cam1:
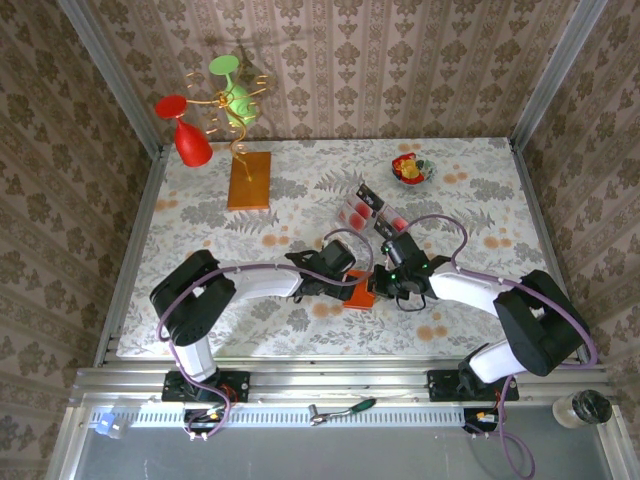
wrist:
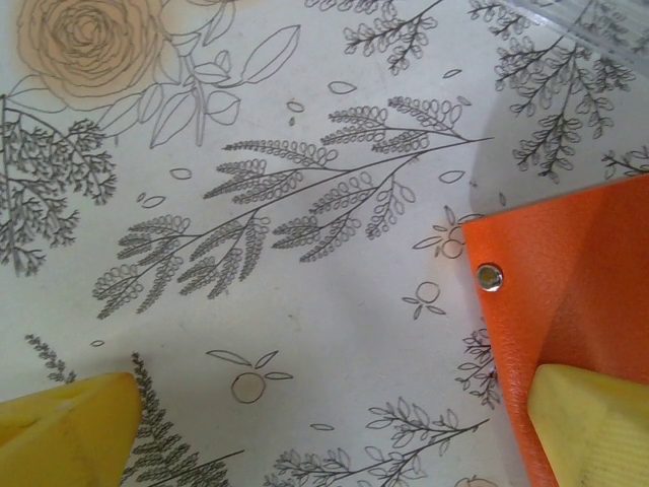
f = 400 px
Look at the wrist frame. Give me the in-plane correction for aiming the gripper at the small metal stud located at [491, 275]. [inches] 1.4 right and 1.0 up
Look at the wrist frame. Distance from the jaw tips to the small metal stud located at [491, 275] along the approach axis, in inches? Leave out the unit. 0.4
